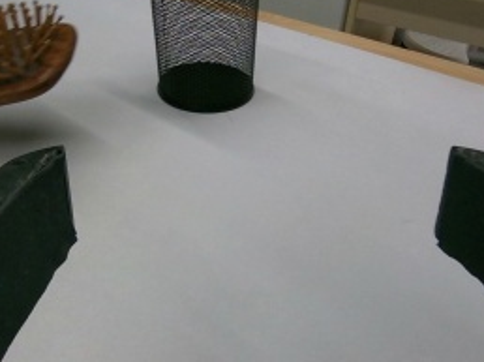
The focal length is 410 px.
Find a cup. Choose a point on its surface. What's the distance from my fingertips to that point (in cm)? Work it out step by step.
Where the fingertips would meet: pixel (248, 160), depth ≈ 11.2 cm
Cup: pixel (207, 34), depth ≈ 28.4 cm
Forward = object depth - fingertip depth = 28.4 - 11.2 = 17.2 cm
Right of the fingertips ≈ -1.5 cm
Down from the fingertips ≈ -7.7 cm
Straight-line distance = √(forward² + right² + down²) = √(17.2² + (-1.5)² + (-7.7)²) = 18.9 cm
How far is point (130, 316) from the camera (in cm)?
17.3
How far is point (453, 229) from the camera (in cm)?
9.2
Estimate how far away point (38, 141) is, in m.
0.28
